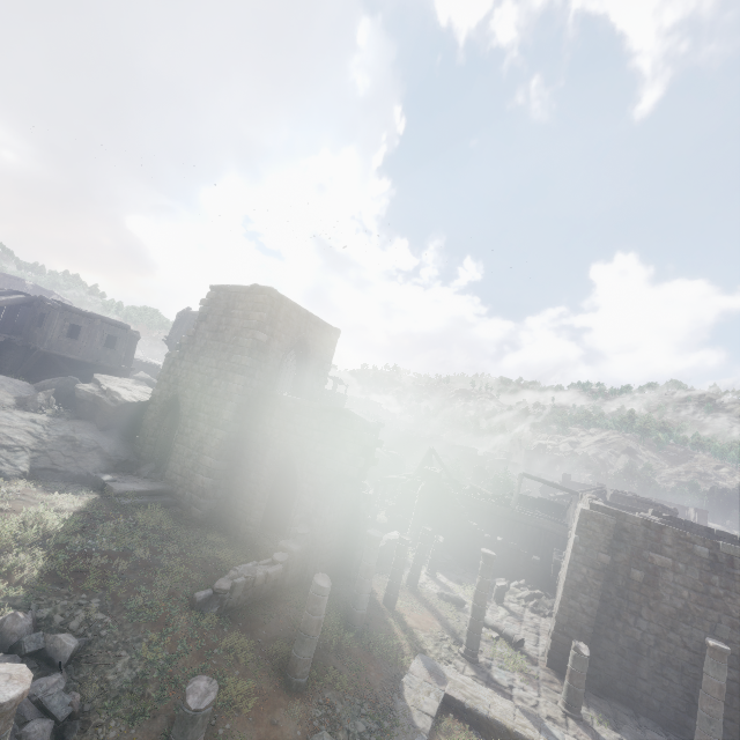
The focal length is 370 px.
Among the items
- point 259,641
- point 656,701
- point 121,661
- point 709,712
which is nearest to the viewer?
point 121,661

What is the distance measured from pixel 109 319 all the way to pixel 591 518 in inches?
1208

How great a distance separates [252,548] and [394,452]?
41.9m

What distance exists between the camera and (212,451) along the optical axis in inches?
627

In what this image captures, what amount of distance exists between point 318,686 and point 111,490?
10.7m

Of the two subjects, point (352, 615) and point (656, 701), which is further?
point (656, 701)

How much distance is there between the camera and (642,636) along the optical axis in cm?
1423

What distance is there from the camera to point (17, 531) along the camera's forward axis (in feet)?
31.3

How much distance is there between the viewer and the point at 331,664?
35.7 ft

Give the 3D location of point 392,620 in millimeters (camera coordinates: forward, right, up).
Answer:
(14477, 882, -9794)

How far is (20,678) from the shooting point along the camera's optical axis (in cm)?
421

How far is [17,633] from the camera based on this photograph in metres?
7.34

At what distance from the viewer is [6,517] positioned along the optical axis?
1056 centimetres

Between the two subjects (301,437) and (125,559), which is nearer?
(125,559)

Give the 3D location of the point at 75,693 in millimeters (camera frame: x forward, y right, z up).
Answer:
(6945, -5524, -6066)

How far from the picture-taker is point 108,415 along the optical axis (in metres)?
17.7

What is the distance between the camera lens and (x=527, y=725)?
10797 millimetres

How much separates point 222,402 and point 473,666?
46.9 feet

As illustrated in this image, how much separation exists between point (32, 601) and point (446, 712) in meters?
11.4

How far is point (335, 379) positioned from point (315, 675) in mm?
49193

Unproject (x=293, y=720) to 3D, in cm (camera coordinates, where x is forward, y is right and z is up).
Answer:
(858, -178, -814)

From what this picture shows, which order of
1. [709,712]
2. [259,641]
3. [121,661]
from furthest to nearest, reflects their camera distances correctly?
[709,712] > [259,641] > [121,661]

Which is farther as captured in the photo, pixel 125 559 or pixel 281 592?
pixel 281 592
